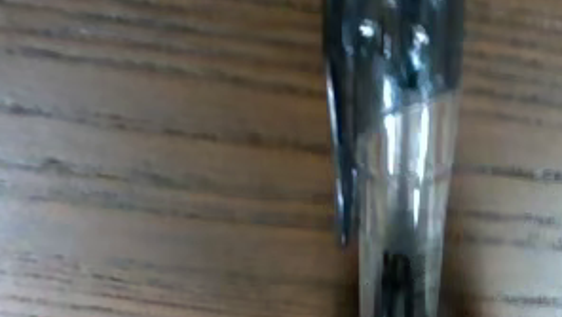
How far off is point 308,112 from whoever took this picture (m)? 0.076
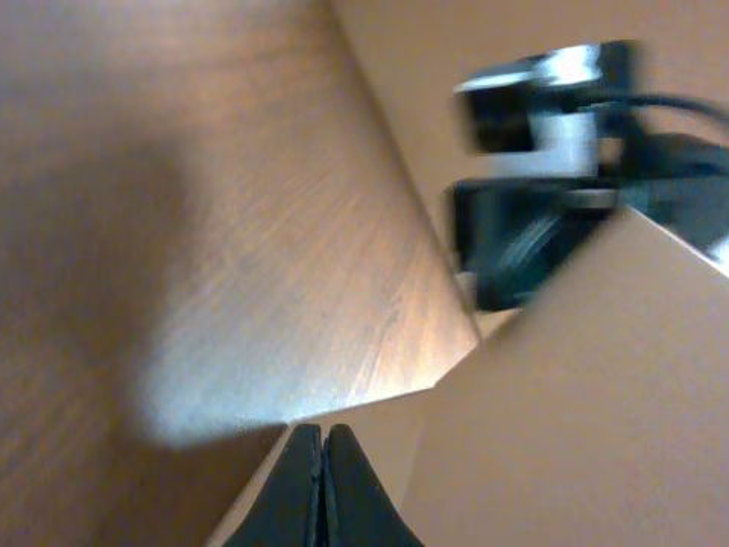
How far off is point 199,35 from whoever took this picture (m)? 0.378
